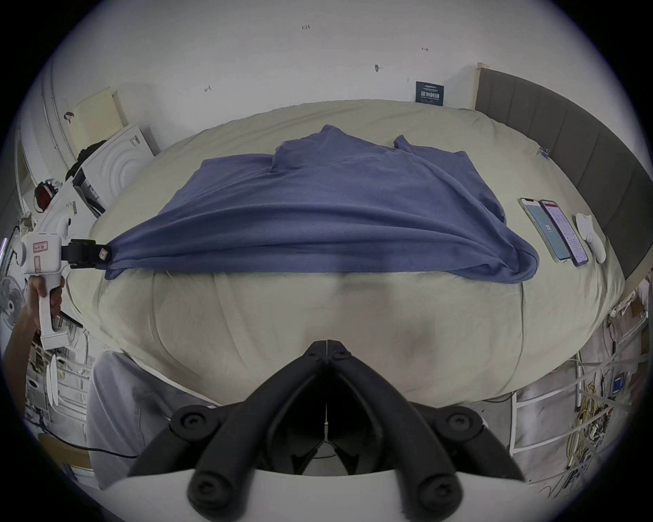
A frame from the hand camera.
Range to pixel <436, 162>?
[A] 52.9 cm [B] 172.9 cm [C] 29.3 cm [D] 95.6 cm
[C]
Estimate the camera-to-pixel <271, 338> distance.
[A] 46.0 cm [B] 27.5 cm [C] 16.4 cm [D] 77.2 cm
[C]
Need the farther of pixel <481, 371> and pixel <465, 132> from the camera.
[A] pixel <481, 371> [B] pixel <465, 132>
[B]
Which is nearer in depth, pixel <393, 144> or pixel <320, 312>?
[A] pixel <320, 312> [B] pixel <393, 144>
[A]
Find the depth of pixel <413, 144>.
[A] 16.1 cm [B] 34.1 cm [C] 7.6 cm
[B]
